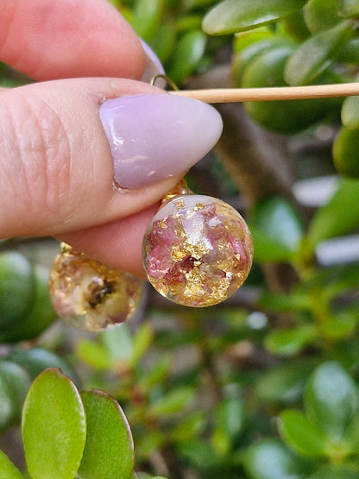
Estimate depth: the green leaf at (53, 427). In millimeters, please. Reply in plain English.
166 mm, roughly.
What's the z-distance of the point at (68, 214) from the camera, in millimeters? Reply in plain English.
186 mm from the camera.
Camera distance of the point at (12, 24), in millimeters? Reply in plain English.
The depth is 230 mm.
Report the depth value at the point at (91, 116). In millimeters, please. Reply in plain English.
Its depth is about 182 mm.
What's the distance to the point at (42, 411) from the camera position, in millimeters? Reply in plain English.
Estimated at 168 mm.
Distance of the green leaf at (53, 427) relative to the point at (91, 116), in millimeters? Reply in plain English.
Approximately 62 mm.
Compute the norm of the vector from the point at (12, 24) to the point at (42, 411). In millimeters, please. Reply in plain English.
Just about 108 mm.
